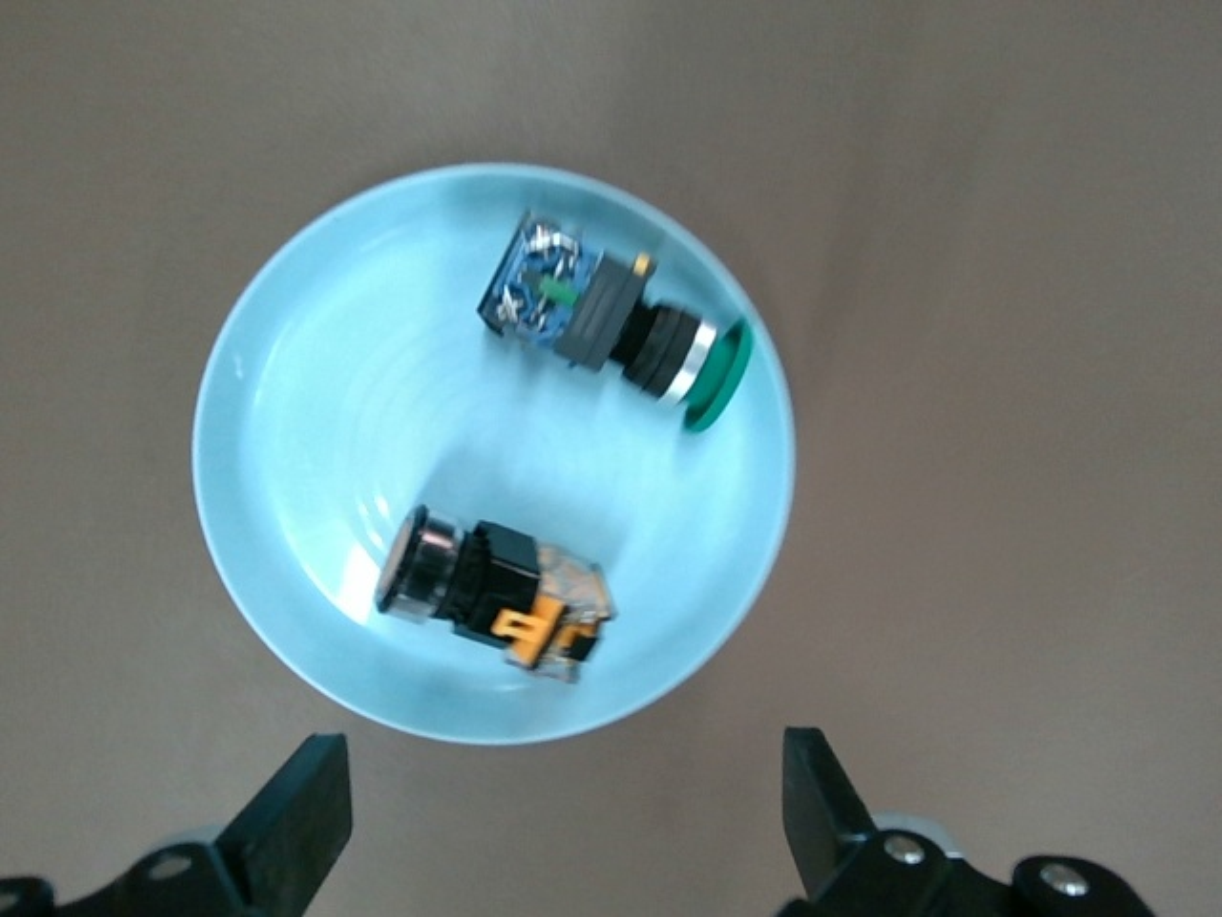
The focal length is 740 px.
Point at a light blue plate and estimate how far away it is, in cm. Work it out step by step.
Pixel: (363, 396)
Opposite edges: (193, 453), (793, 453)
Apparent size = 793 − 193 = 600 px
Actual size ≈ 18.4 cm
Distance from the camera = focal length × actual size / apparent size = 740 × 18.4 / 600 = 22.7 cm
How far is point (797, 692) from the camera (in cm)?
28.4
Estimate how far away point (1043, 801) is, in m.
0.311
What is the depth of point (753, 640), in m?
0.277
